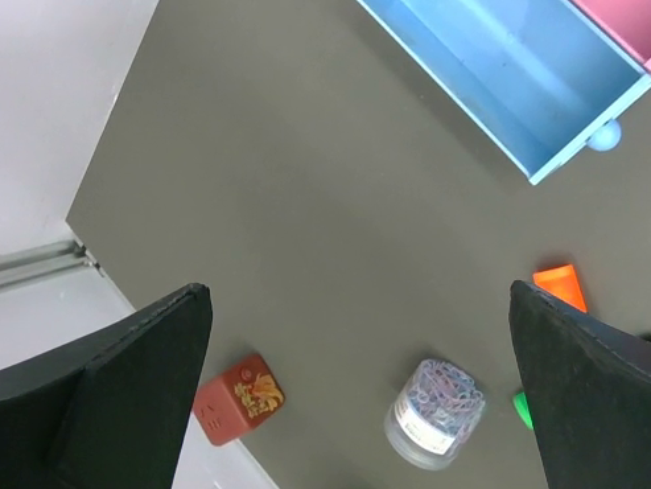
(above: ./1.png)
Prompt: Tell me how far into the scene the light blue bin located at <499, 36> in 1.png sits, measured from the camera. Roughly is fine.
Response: approx. 33 cm

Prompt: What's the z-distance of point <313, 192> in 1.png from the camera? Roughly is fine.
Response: approx. 43 cm

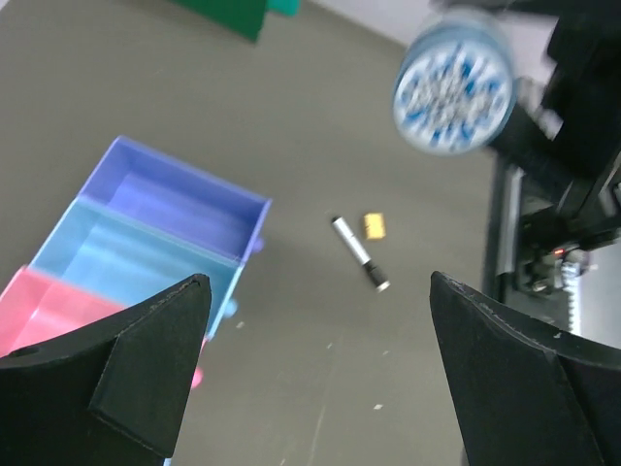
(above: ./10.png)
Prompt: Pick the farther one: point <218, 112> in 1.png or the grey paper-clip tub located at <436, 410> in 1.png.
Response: point <218, 112> in 1.png

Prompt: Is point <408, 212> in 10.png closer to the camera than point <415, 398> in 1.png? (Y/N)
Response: N

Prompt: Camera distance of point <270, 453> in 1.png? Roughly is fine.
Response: approx. 53 cm

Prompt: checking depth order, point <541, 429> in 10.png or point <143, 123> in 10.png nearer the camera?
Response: point <541, 429> in 10.png

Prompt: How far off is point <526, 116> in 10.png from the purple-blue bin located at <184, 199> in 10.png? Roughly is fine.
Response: approx. 36 cm

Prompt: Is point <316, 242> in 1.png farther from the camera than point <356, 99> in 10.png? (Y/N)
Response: N

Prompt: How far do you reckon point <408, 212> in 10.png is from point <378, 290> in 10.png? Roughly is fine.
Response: approx. 13 cm

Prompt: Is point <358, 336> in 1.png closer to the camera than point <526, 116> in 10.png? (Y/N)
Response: N

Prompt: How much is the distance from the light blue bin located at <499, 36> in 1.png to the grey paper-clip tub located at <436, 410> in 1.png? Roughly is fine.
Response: approx. 26 cm

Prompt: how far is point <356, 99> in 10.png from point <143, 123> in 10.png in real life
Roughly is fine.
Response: approx. 30 cm

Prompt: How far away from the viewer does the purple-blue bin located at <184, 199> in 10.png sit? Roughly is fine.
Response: approx. 45 cm

